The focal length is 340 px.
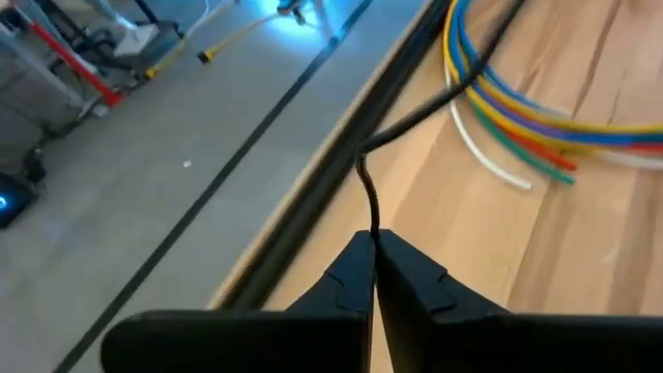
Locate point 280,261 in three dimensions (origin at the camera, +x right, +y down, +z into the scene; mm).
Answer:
(-39, 52, 243)

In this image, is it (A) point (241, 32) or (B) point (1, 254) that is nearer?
(B) point (1, 254)

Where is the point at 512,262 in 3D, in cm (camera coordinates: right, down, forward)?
(10.9, 4.5, 20.5)

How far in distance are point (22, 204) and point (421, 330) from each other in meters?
2.566

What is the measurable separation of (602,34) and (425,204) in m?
0.224

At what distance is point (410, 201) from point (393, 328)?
0.178 m

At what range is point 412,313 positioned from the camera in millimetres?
63

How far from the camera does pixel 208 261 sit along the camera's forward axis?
4.323 feet

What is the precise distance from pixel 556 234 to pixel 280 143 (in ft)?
4.814

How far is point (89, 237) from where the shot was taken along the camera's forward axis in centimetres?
161.8

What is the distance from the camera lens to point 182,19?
291.6 cm

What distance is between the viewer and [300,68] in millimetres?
1913

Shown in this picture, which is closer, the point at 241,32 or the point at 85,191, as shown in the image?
the point at 85,191

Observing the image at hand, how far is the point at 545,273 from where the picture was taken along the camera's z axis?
0.196 meters

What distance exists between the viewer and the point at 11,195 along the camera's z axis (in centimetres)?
185.3

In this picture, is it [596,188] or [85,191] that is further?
[85,191]

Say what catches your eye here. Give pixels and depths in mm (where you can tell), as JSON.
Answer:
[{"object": "cord", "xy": [373, 210]}, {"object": "dark frame rail", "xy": [310, 207], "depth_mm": 260}, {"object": "strand", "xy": [365, 177]}]

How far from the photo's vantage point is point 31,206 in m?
1.934
